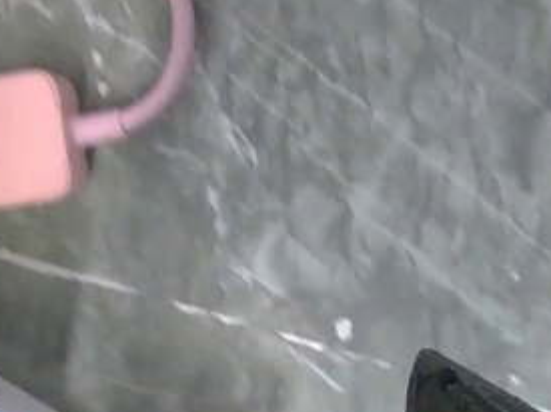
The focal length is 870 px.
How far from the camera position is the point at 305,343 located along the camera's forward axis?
31.3cm

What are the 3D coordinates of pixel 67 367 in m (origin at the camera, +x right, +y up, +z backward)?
(-0.080, -0.062, -0.321)

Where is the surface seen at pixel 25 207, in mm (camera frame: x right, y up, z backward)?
(-94, 0, -317)

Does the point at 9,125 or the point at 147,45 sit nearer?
the point at 9,125

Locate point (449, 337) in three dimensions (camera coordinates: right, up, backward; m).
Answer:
(0.060, -0.046, -0.308)

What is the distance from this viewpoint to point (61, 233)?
0.317 m

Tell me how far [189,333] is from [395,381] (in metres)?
0.076

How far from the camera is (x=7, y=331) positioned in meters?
0.322

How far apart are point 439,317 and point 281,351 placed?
57 mm

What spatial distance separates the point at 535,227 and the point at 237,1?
127 millimetres

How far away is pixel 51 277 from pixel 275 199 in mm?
89

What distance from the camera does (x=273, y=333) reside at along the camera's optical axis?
0.314 m

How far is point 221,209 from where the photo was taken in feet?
1.021

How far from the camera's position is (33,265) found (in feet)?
1.046

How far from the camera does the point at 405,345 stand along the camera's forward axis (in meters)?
0.310

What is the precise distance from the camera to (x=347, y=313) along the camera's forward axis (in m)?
0.311

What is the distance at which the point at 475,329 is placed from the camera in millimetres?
307

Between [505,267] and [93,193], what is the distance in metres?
0.148

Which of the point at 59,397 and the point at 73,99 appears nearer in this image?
the point at 73,99

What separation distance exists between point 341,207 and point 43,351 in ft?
0.410
